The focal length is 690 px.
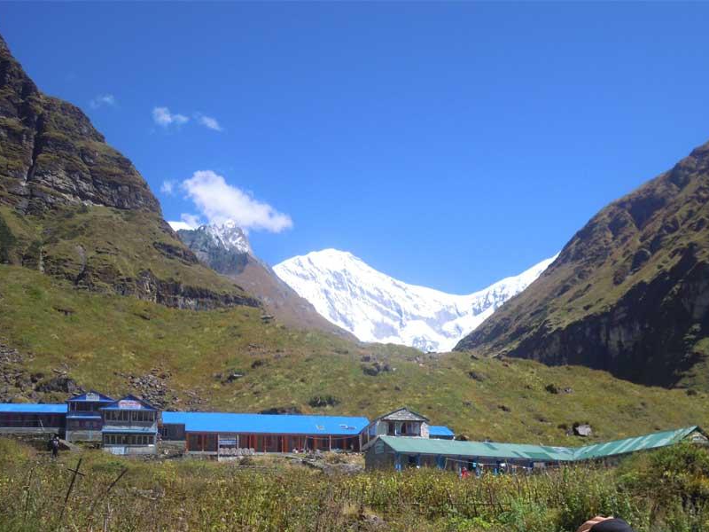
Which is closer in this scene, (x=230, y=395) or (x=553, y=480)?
(x=553, y=480)

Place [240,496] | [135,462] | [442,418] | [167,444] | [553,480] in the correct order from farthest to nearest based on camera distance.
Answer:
[442,418]
[167,444]
[135,462]
[553,480]
[240,496]

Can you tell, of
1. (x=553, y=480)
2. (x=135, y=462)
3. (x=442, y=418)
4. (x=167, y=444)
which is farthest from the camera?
(x=442, y=418)

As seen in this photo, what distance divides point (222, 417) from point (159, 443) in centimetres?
681

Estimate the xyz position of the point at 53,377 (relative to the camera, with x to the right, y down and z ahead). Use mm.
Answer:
(-28498, 10543, 65066)

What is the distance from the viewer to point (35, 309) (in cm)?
7827

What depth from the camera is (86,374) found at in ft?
224

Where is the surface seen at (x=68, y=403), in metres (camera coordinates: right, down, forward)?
(-22.86, 11.03, 54.95)

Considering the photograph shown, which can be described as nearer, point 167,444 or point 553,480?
point 553,480

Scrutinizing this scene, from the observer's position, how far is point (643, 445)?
133 feet

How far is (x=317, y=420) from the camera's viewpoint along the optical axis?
61.5 metres

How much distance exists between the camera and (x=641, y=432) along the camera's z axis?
229 ft

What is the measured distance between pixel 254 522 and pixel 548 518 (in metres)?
6.70

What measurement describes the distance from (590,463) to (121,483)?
16052 millimetres

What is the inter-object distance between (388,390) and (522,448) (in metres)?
29.6

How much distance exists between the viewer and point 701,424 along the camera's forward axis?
72.0m

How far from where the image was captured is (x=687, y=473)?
1668cm

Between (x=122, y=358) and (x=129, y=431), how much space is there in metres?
26.0

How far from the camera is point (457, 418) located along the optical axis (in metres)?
69.1

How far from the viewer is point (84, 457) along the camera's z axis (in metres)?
35.8

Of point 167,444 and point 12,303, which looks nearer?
point 167,444

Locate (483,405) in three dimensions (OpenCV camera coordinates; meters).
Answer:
(14.04, 15.21, 75.09)

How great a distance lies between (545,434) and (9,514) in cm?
6134
